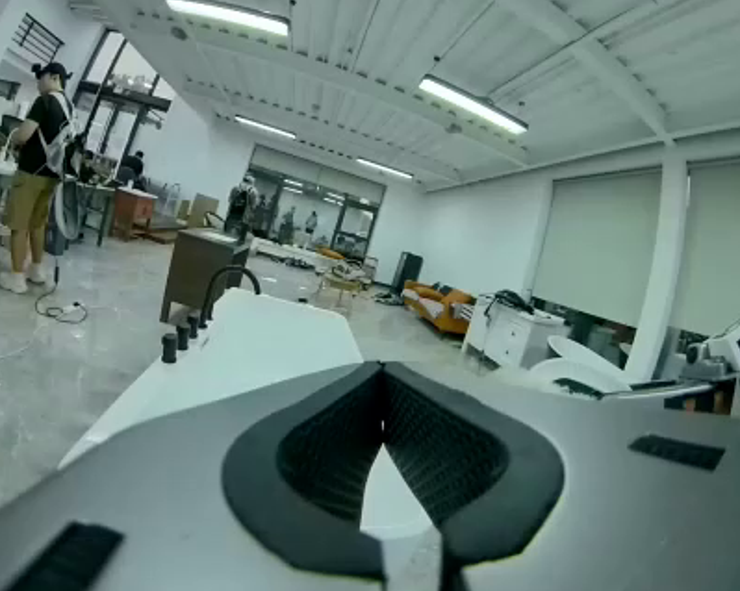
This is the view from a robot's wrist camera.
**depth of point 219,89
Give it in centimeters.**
About 331.8 centimeters

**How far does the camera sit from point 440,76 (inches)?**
About 83.1 inches

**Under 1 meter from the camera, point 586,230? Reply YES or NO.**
NO

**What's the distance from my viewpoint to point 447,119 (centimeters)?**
About 275.2 centimeters

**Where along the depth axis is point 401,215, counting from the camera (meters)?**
About 5.386 meters

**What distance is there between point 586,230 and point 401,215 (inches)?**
About 135.1 inches

